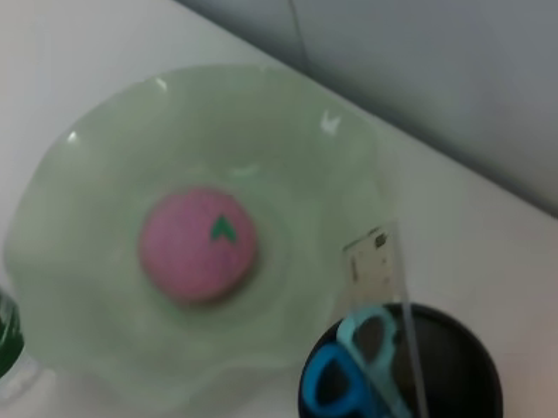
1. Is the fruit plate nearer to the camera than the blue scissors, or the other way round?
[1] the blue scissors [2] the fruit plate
[1] the blue scissors
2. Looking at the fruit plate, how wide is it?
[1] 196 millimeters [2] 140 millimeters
[1] 196 millimeters
